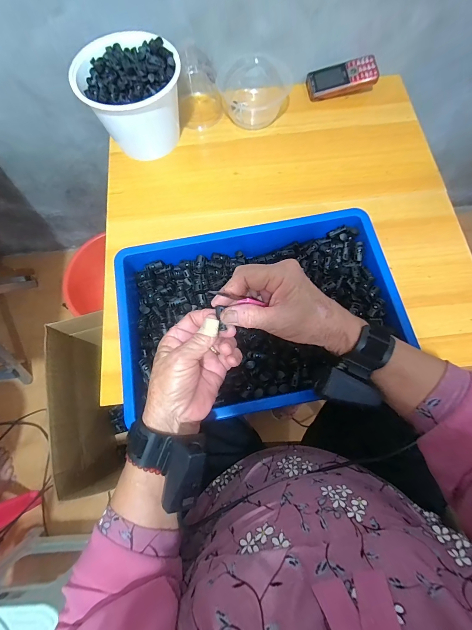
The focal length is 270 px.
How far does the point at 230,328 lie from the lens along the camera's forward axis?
0.292 meters

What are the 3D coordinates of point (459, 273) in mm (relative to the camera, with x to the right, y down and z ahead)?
(355, -66, 432)

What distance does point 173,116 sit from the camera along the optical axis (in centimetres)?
48.4

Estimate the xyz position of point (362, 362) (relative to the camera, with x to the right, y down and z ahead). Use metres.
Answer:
(0.131, 0.049, 0.280)

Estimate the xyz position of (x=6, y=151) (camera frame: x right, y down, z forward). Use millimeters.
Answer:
(-539, -383, 639)

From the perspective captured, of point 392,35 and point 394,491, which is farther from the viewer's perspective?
point 392,35

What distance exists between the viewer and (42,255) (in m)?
1.030

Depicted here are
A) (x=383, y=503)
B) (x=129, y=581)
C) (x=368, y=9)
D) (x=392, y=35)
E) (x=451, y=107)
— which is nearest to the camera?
(x=129, y=581)

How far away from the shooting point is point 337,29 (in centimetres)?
49.3

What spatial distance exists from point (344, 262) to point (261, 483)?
334 mm

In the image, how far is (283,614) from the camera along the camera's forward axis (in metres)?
0.207

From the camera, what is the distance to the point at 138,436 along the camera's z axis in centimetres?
26.3

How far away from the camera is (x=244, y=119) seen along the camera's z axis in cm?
53.1

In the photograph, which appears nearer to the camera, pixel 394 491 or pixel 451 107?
pixel 394 491

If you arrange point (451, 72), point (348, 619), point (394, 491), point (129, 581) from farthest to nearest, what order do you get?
point (451, 72) > point (394, 491) > point (129, 581) > point (348, 619)

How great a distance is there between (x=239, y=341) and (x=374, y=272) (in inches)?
8.24

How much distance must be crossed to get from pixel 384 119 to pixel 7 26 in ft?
2.218

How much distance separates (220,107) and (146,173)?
0.693 feet

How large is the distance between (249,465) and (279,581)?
0.187 meters

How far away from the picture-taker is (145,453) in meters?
0.260

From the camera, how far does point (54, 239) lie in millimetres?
974

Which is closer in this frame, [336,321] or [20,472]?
[336,321]

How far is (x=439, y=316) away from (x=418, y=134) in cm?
35.8
